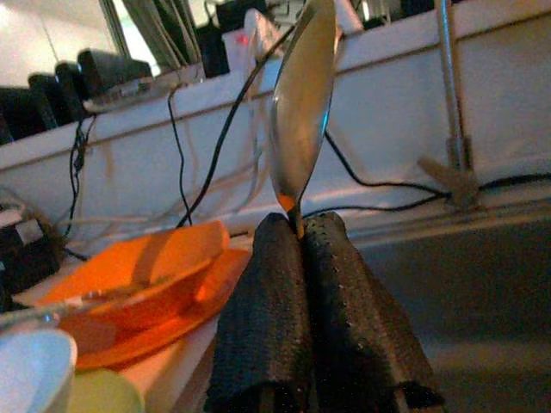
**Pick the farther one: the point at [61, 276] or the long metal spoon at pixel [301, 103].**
point at [61, 276]

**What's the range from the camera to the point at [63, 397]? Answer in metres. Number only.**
0.176

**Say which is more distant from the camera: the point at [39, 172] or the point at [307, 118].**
point at [39, 172]

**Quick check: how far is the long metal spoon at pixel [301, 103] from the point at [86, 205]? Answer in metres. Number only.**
0.603

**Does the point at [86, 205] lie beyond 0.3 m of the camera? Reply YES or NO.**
YES.

